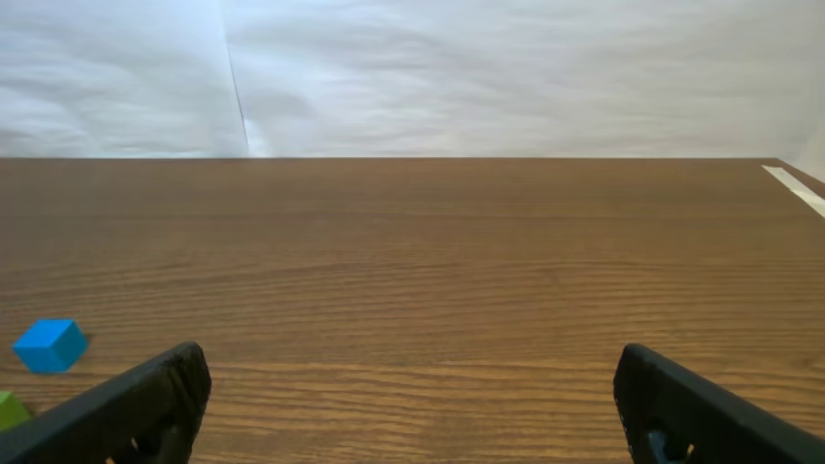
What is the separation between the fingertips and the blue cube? 12.6 inches
